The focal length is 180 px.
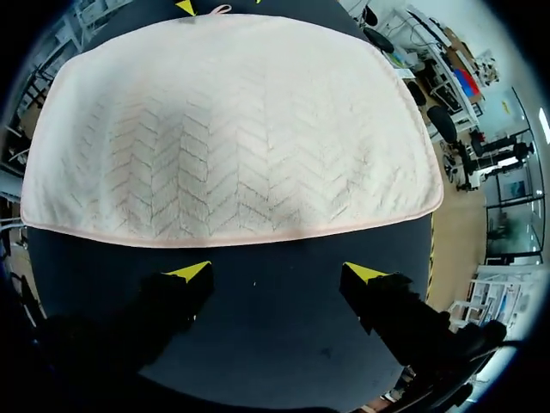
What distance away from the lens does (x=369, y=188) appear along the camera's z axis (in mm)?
178

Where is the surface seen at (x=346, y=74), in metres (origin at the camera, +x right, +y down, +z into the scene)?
(0.098, -0.189, 0.200)

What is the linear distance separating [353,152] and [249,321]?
7.87 inches

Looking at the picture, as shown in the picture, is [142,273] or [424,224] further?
[424,224]

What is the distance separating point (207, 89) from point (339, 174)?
0.166 metres

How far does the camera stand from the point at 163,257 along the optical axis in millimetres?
130

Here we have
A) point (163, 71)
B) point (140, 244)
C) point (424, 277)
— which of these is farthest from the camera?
point (424, 277)

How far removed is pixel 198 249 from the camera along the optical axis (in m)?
0.137

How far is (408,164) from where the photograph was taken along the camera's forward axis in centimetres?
20.0

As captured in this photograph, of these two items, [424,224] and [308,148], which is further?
[424,224]

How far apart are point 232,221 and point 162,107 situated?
143 millimetres

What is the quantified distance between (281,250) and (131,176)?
0.158 metres

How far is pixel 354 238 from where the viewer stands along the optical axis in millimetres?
172

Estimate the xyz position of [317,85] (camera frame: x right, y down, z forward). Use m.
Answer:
(0.047, -0.145, 0.184)

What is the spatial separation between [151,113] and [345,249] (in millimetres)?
247

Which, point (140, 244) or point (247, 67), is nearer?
point (140, 244)

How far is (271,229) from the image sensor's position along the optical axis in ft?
0.488

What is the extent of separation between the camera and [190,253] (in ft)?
0.444

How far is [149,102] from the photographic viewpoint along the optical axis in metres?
0.139

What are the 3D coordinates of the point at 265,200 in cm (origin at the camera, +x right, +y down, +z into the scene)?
(-1.2, -0.3, 15.0)

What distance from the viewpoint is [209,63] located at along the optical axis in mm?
158

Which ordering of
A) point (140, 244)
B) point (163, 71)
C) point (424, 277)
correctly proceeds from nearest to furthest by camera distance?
point (140, 244) → point (163, 71) → point (424, 277)

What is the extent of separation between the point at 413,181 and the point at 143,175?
317 millimetres
